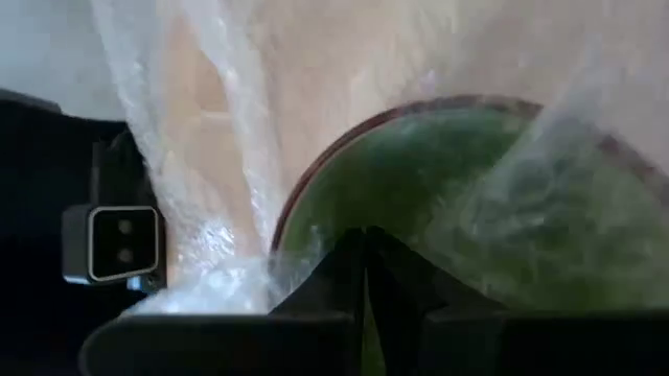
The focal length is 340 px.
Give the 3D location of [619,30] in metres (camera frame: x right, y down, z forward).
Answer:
(0.118, -0.065, 0.138)

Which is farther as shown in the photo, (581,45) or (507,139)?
(581,45)

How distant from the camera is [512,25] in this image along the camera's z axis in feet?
0.504

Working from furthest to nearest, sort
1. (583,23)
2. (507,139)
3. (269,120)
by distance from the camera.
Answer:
(269,120) > (583,23) > (507,139)

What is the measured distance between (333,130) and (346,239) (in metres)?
0.105

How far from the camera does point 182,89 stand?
22.1 centimetres

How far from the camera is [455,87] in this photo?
16.3cm

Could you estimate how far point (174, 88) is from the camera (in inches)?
8.72

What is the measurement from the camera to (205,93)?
218mm

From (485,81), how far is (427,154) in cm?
7.1

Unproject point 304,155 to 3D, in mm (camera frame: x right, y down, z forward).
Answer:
(-17, -19, 194)

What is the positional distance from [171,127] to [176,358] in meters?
0.219

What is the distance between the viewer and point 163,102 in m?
0.225

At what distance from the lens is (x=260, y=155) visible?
0.201 m

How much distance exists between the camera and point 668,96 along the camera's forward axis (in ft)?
0.436

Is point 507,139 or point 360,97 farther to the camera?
point 360,97
